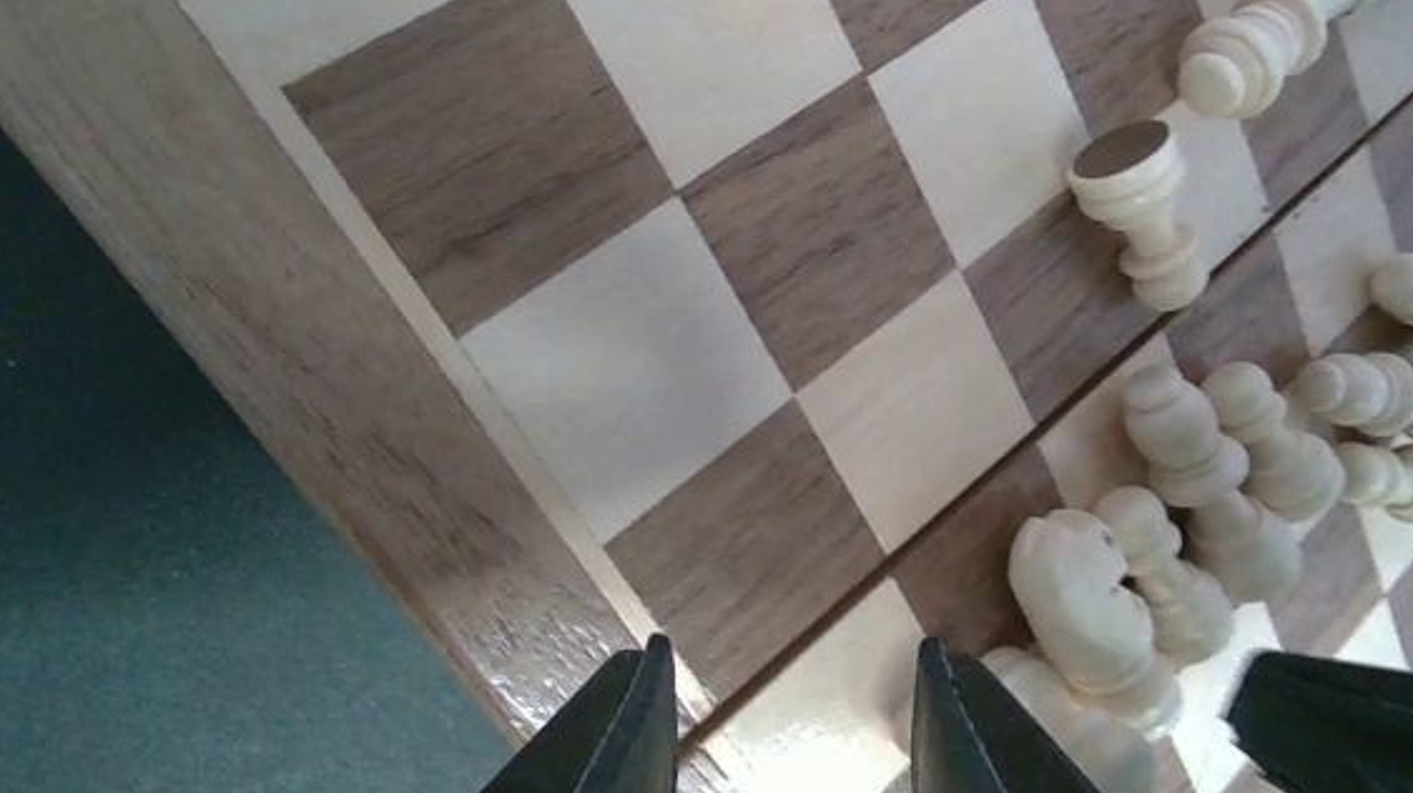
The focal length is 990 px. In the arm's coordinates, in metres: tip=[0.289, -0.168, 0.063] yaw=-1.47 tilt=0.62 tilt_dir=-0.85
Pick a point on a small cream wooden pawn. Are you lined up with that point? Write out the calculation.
Small cream wooden pawn: at (1298, 480)
Where the gripper would land if it went straight down: (674, 606)
Offset right in the picture ≈ 0.104 m
Offset up in the picture ≈ 0.008 m
Picture right, in the arm's axes = (cos(yaw), sin(yaw)) = (cos(-1.47), sin(-1.47)) = (0.101, -0.995)
Picture up, in the arm's axes = (-sin(yaw), cos(yaw)) = (0.995, 0.101)
Move = offset right * picture right + offset up * picture up = 0.104 * (0.101, -0.995) + 0.008 * (0.995, 0.101) = (0.018, -0.103) m
New position = tip + move = (0.289, -0.168) + (0.018, -0.103) = (0.307, -0.271) m
Length of the move = sqrt(0.018^2 + (-0.103)^2) = 0.105 m
Lined up (within 0.02 m)? 0.105 >= 0.02, so no
